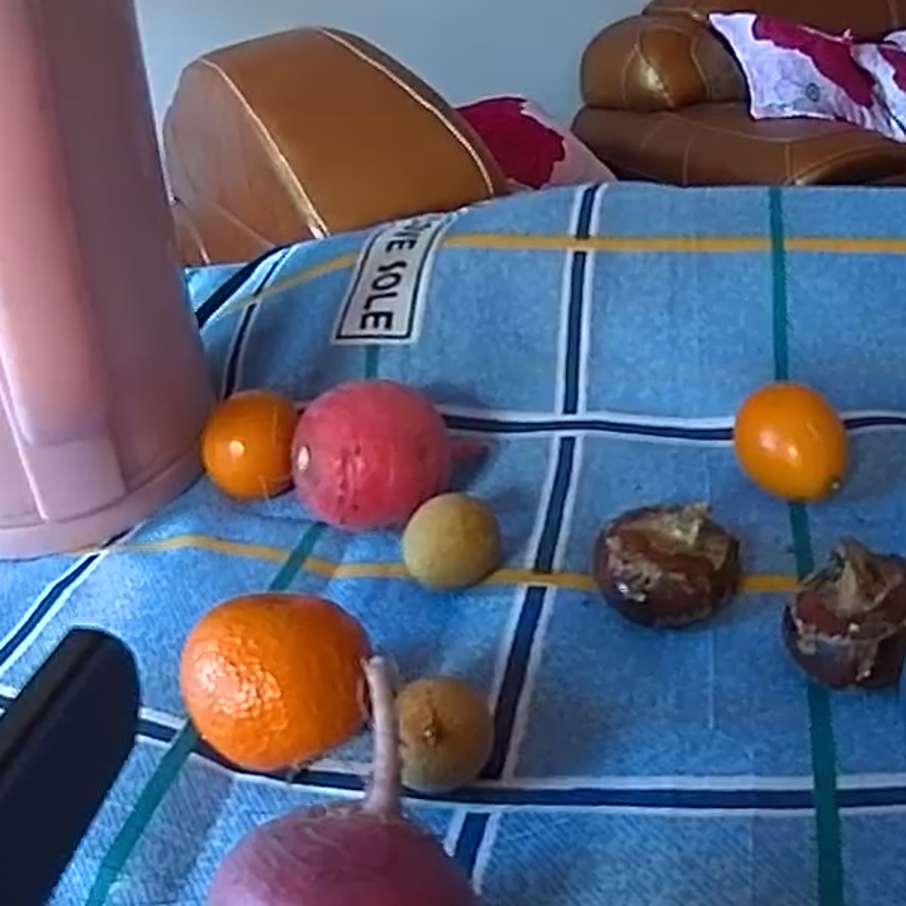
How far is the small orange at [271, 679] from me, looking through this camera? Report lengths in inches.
Its depth is about 7.7 in.

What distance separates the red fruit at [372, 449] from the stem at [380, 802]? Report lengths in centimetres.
Approximately 14.5 cm.

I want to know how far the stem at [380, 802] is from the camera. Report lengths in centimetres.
Its depth is about 14.1 cm.

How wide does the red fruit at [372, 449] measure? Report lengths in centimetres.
I'd say 4.9 cm.

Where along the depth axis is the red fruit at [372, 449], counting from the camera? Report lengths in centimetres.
It's roughly 27.6 cm from the lens.

